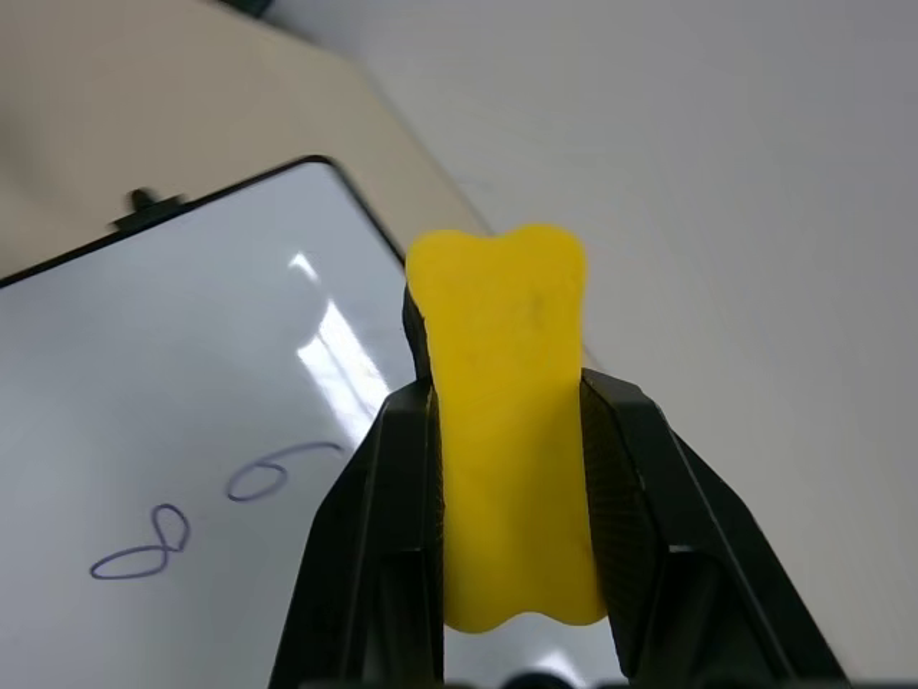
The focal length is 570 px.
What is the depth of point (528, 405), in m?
0.09
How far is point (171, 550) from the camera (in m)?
0.21
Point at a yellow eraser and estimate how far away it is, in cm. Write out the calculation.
Pixel: (498, 300)
Endpoints: (494, 238), (518, 612)
Size in pixels = sqrt((518 - 494)^2 + (612 - 238)^2) = 375 px
Actual size ≈ 6.0 cm
Distance = focal length * actual size / size in pixels = 570 * 6.0 / 375 = 9.1 cm
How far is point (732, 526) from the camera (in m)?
0.06
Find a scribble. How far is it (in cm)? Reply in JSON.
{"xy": [164, 549], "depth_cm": 21.1}
